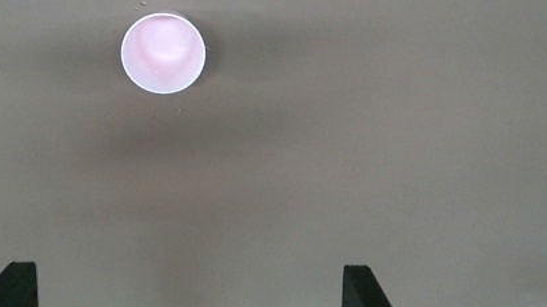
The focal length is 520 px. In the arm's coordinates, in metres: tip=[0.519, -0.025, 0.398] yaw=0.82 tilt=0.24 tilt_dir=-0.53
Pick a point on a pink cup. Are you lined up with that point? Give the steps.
Pink cup: pixel (163, 51)
Going straight down, the gripper lands at: (195, 20)
Gap right in the picture ≈ -0.034 m
Gap up in the picture ≈ -0.029 m
Picture right, in the arm's axes = (cos(yaw), sin(yaw)) = (cos(0.82), sin(0.82)) = (0.682, 0.731)
Picture up, in the arm's axes = (-sin(yaw), cos(yaw)) = (-0.731, 0.682)
Move = gap right × picture right + gap up × picture up = -0.034 × (0.682, 0.731) + (-0.029) × (-0.731, 0.682) = (-0.002, -0.045) m
New position = tip + move = (0.519, -0.025) + (-0.002, -0.045) = (0.517, -0.070) m
Distance to move = √((-0.002)² + (-0.045)²) = 0.045 m
Lined up (within 0.02 m)? 0.045 ≥ 0.02, so no
